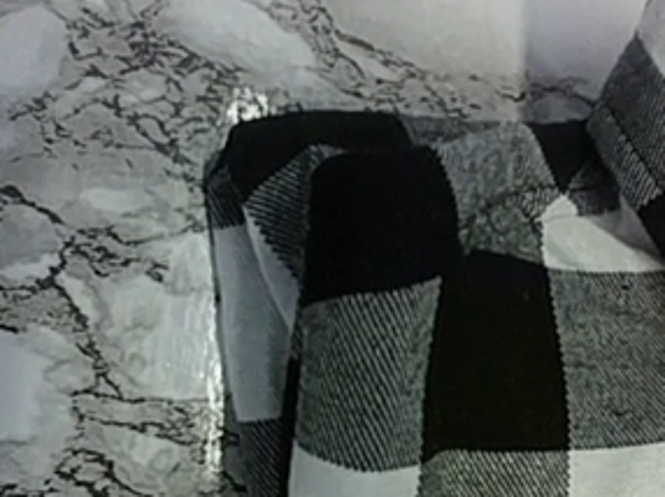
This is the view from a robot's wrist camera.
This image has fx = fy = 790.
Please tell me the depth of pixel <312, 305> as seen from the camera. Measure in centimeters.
Estimated at 12.1 cm.
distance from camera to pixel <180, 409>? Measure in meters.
Depth: 0.153 m.
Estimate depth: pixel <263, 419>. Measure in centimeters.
About 14.6 cm.
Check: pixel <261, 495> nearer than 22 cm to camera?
Yes
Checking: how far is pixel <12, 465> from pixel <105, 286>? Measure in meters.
Looks like 0.040 m.
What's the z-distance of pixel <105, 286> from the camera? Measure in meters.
Estimated at 0.152 m.
